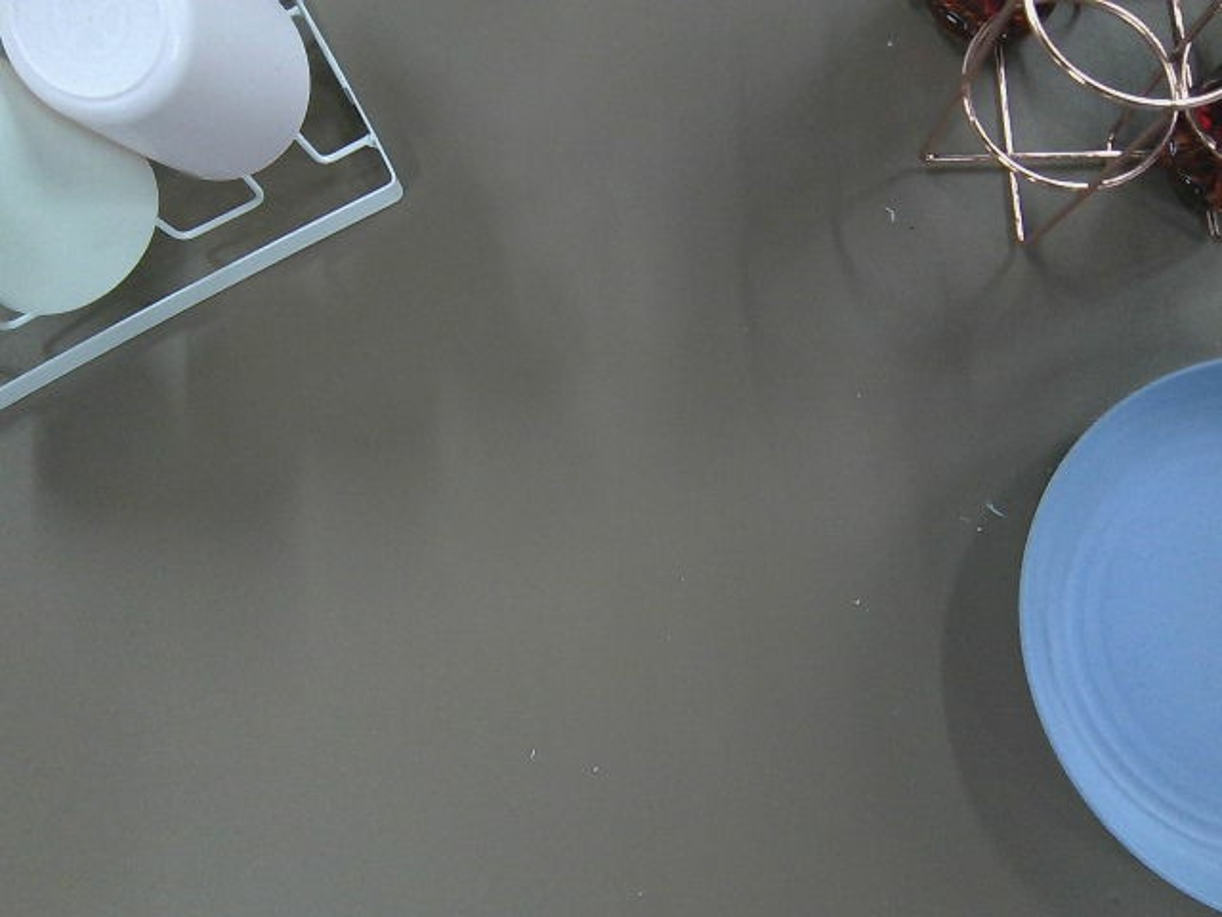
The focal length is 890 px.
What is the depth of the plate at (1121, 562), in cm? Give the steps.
Real span ≈ 17.1 cm
Opposite edges: (1120, 404), (1120, 839)
Apparent span = 839 - 404 = 435 px
Depth = focal length · real span / apparent span = 890 · 17.1 / 435 = 35.0 cm
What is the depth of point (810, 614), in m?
0.379
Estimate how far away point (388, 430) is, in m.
0.397
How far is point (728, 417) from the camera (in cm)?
39.5
